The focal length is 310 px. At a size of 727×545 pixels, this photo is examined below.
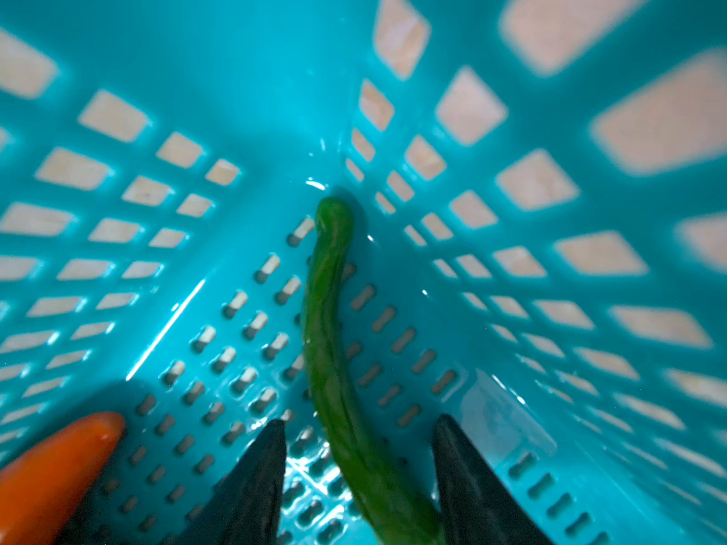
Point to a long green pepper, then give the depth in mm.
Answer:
(326, 307), 84 mm

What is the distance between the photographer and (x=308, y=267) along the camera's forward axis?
84 mm

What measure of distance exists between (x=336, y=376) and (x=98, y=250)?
0.203 feet

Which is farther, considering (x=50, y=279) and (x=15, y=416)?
(x=15, y=416)

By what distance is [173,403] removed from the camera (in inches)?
3.97

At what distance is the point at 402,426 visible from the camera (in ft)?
0.320

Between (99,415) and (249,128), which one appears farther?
(99,415)

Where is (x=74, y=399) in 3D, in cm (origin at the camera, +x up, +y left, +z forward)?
(-3.8, 9.3, 9.8)

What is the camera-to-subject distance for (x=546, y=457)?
3.84 inches

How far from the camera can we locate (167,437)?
103mm

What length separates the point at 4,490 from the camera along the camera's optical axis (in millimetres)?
84

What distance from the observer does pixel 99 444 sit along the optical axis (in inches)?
3.68

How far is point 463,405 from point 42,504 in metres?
0.122

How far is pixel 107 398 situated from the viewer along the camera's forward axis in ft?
0.332

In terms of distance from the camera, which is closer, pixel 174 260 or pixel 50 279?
pixel 50 279

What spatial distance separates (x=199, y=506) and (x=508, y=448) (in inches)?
4.07

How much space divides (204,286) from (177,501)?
2.83 inches

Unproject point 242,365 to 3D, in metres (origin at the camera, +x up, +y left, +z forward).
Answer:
(-0.028, 0.039, 0.098)
